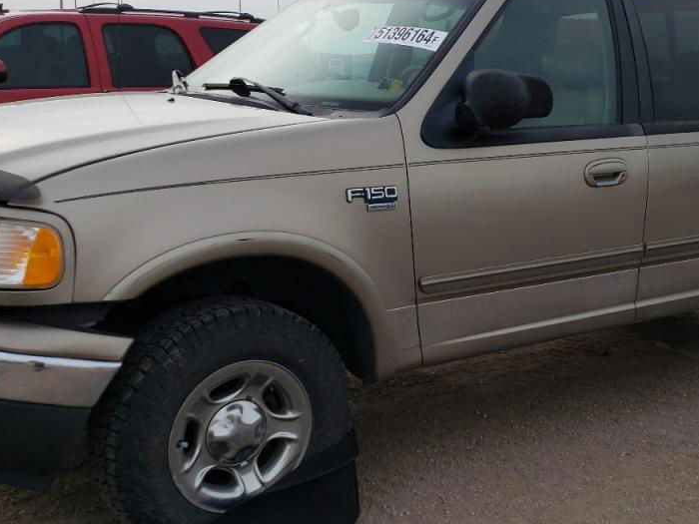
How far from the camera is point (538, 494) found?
393cm

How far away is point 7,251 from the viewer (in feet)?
9.76

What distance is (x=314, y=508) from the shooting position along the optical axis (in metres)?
3.54

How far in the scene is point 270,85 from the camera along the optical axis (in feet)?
13.5

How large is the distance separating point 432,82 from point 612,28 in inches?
40.1

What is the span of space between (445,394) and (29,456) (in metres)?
2.42

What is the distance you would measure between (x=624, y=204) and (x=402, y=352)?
1.17m

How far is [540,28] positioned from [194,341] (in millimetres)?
1913

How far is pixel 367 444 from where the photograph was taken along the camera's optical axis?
4425mm

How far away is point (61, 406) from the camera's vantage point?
119 inches

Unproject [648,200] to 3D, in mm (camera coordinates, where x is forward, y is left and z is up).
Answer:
(4234, -1252, 259)

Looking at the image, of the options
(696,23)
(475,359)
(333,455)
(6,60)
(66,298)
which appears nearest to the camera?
(66,298)

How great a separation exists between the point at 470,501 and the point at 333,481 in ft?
1.95

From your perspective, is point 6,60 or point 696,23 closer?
point 696,23

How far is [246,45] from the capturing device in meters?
4.62

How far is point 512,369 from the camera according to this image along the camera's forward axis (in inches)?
214

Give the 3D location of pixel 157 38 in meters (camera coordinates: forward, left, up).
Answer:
(8.35, 1.52, 1.78)

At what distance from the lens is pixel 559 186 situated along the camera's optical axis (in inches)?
156

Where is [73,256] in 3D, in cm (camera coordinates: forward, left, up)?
(299, 78, 2)

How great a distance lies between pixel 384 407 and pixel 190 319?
6.00 ft

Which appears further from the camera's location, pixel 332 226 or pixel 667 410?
pixel 667 410

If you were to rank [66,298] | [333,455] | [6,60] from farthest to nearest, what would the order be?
1. [6,60]
2. [333,455]
3. [66,298]

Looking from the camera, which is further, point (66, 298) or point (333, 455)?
point (333, 455)
